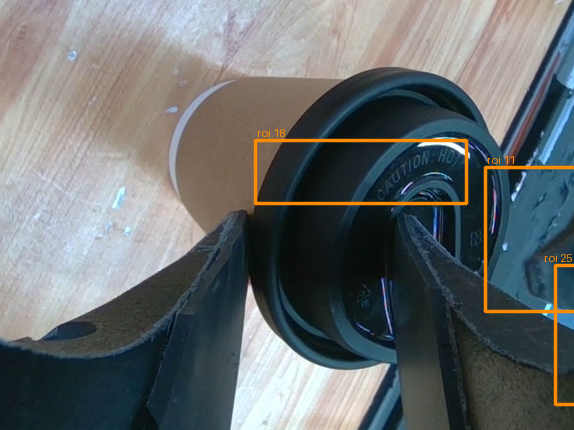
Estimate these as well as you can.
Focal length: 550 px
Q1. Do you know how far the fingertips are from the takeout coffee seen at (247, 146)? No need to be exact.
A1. approx 3 cm

